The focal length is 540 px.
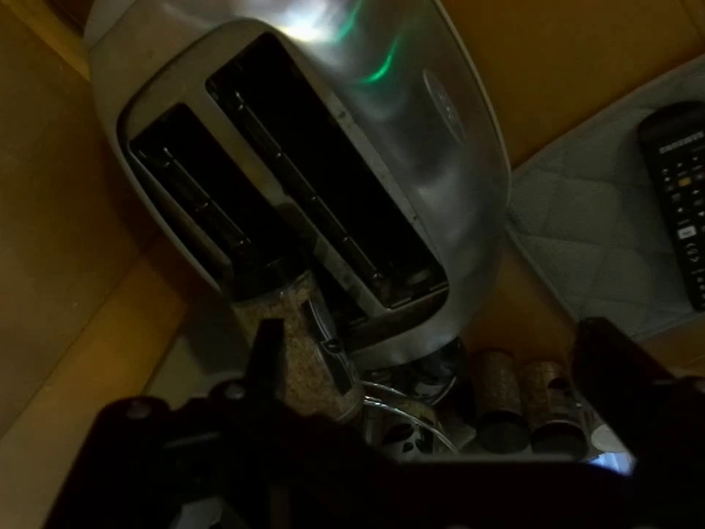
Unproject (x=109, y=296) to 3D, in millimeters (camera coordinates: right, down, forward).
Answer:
(-138, 18, 302)

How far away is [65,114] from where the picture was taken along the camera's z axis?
0.336 m

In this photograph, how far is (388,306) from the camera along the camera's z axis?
0.281m

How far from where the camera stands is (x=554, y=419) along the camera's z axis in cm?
45.6

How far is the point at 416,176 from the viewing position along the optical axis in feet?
0.746

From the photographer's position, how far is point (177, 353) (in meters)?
0.323

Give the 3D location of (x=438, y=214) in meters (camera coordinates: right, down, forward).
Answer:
(0.037, -0.022, 0.236)

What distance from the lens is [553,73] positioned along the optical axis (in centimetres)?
36.5

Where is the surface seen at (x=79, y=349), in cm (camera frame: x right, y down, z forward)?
(-14.2, 4.4, 27.5)

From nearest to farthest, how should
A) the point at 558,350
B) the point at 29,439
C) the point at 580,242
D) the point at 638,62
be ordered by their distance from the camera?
the point at 29,439 → the point at 638,62 → the point at 580,242 → the point at 558,350

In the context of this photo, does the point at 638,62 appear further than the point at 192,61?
Yes

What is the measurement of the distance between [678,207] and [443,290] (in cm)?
21.4

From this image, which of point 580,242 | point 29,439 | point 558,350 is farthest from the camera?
point 558,350

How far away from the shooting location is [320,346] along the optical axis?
0.252m

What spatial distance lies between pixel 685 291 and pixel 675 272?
0.020 meters

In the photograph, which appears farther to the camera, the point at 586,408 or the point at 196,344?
the point at 586,408

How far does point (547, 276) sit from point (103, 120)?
35.2 centimetres

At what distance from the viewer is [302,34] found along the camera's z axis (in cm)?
19.9

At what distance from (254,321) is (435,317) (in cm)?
8.9

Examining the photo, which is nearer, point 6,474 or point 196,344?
point 6,474

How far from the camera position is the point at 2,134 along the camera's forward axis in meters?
0.295

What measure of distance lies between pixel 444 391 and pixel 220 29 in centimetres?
36.4

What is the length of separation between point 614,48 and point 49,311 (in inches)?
14.58
